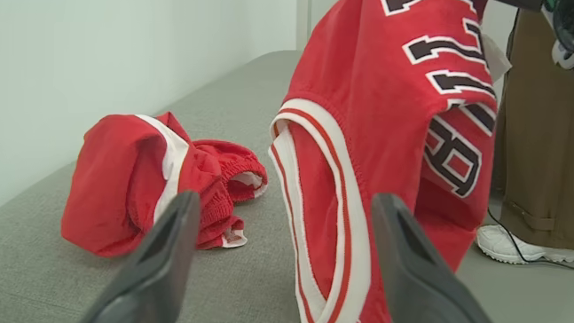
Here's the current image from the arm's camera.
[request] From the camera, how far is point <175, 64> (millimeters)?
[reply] It's about 898mm away.
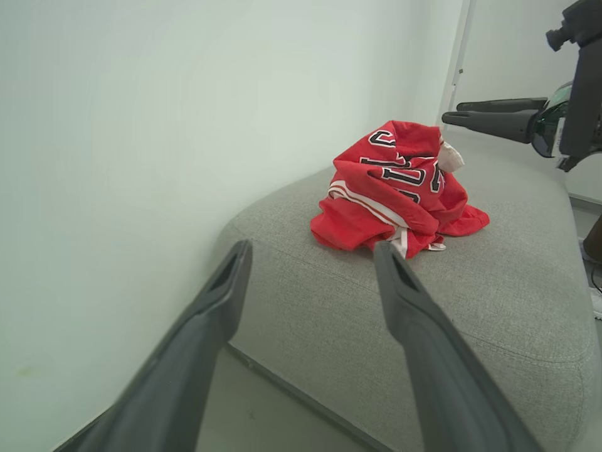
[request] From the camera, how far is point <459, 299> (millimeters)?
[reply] It's about 344mm away.
